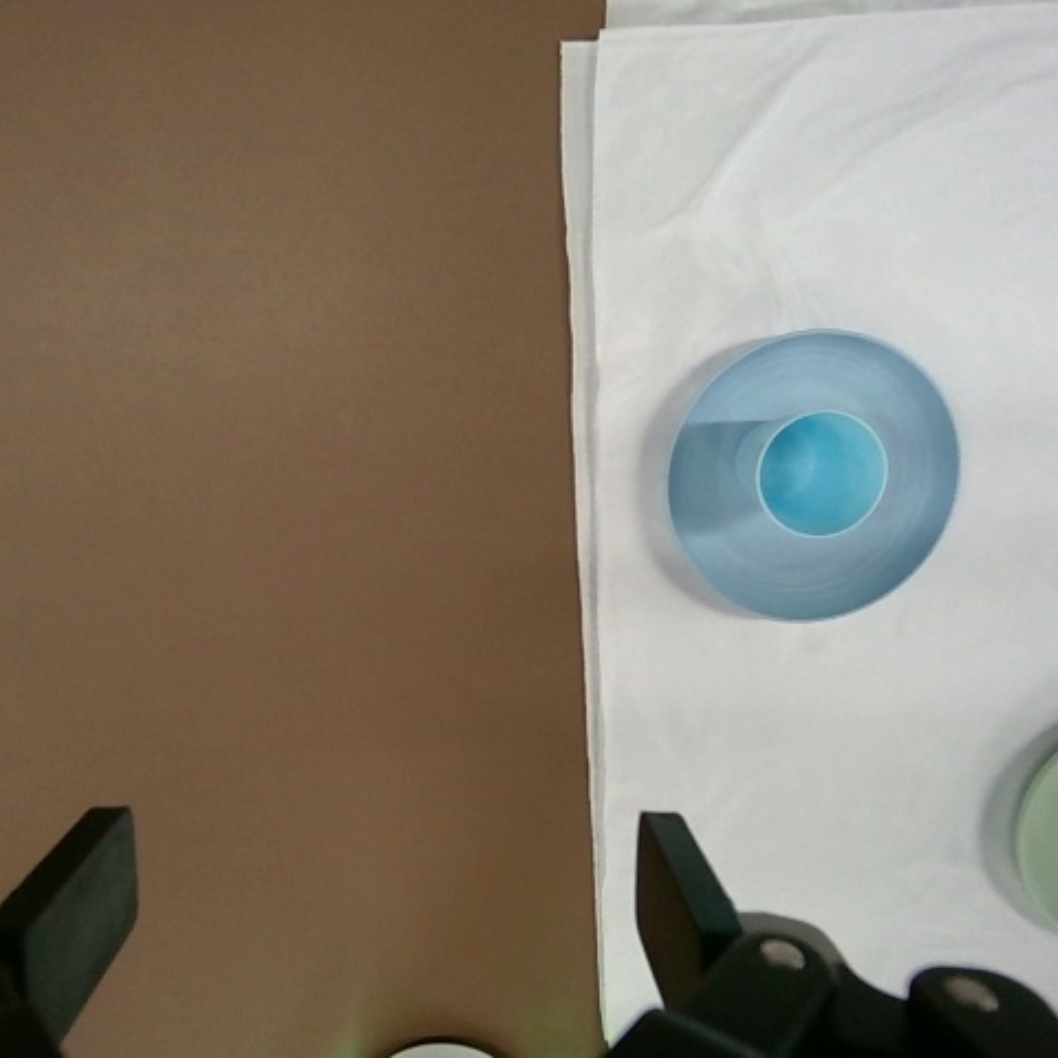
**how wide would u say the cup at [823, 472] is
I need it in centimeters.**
9.0 cm

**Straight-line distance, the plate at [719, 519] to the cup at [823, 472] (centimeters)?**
7.4 cm

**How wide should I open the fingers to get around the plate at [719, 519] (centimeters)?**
19.9 cm

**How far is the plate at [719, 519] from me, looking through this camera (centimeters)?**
60.0 cm

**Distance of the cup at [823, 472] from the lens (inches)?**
22.5 in

